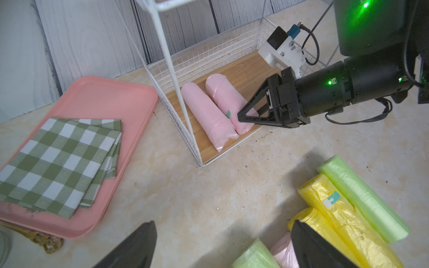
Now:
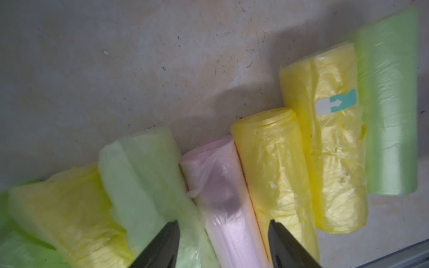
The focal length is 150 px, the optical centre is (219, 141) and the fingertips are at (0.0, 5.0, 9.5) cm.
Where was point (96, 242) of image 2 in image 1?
out of view
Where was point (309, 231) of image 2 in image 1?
out of view
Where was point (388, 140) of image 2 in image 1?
[371, 206]
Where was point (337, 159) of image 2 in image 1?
[351, 226]
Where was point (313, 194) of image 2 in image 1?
[353, 253]
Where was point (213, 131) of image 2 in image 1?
[277, 233]
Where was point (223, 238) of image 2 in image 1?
out of view
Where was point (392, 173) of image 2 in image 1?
[391, 223]
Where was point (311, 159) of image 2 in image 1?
[339, 231]
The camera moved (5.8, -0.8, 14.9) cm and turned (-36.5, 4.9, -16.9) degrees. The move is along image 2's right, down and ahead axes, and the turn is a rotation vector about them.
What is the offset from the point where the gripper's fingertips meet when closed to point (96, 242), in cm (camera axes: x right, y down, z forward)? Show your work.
Match in image 1: out of view, so can't triangulate
Depth ≈ 9.9 cm
Right of the camera ≈ -8.2 cm
Down from the camera ≈ 6.2 cm
From the fingertips = (right, down, depth) − fingertips = (-8.2, 6.2, 9.9) − (0.0, 5.0, 9.5) = (-8.2, 1.2, 0.4) cm
Between the fingers? no
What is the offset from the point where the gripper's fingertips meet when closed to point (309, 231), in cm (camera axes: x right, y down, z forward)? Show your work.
Match in image 1: out of view, so can't triangulate
Depth ≈ 11.9 cm
Right of the camera ≈ 7.1 cm
Down from the camera ≈ 6.6 cm
From the fingertips = (right, down, depth) − fingertips = (7.1, 6.6, 11.9) − (0.0, 5.0, 9.5) = (7.1, 1.6, 2.4) cm
Between the fingers? no
